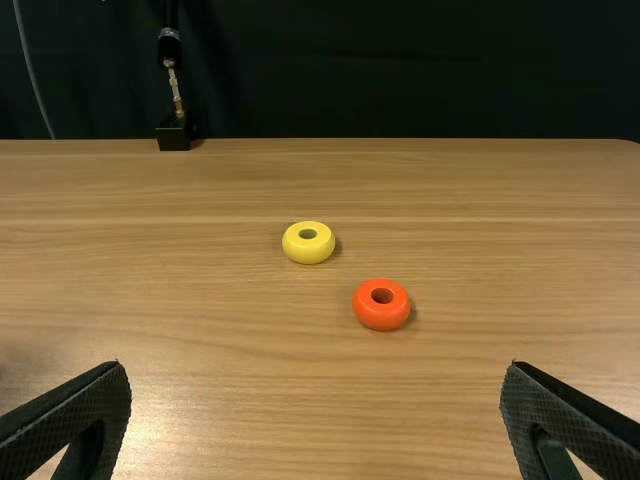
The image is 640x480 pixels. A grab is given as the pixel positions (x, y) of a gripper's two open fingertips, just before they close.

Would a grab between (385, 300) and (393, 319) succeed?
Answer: No

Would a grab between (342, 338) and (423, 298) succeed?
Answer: Yes

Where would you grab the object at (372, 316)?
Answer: [[339, 305], [422, 318]]

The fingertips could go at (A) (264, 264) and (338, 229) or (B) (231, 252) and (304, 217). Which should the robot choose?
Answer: A

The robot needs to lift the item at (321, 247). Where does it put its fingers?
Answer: [[271, 250], [344, 248]]

